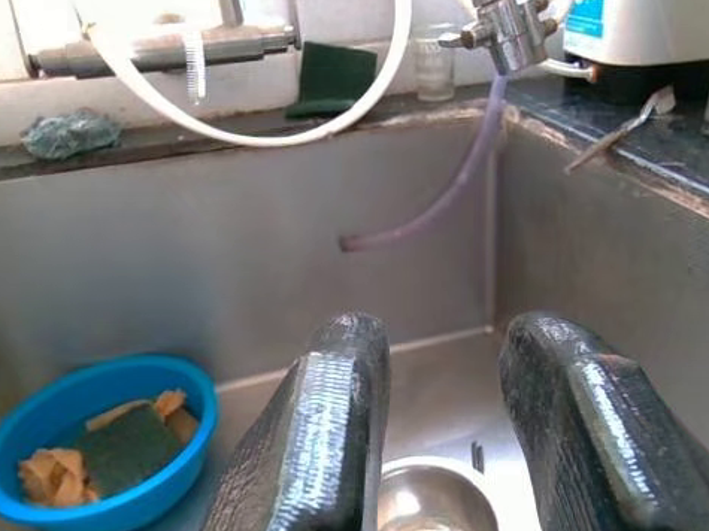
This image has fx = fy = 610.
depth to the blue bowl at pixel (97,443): 478 mm
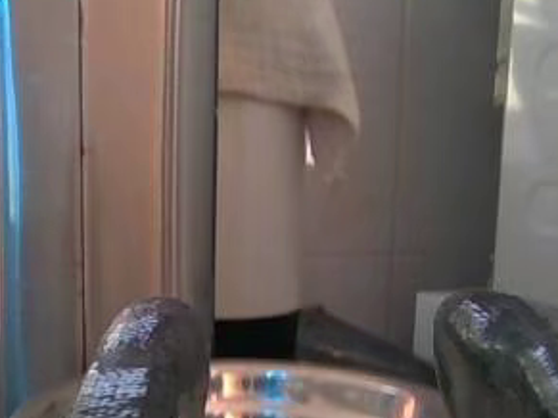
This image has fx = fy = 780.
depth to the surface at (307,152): 494 mm
